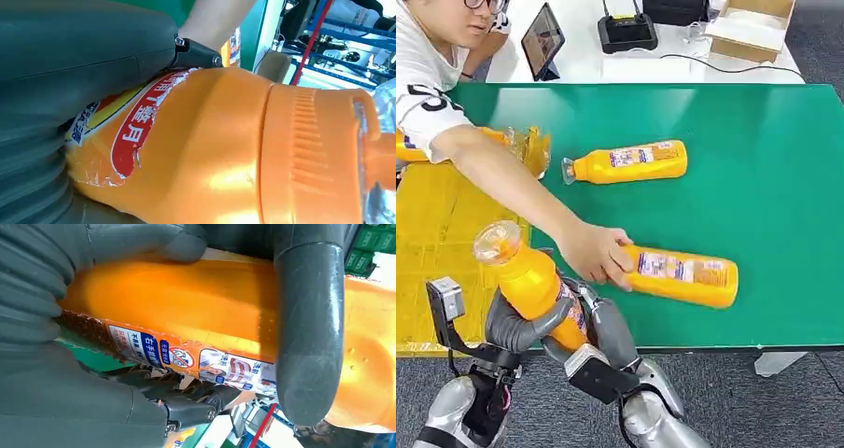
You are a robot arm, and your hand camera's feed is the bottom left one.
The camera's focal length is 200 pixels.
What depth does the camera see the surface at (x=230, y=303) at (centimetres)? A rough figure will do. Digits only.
9
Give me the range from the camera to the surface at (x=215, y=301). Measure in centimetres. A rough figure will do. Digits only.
9
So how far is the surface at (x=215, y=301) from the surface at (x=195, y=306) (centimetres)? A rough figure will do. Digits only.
1
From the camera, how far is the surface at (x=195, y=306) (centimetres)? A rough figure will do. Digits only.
9
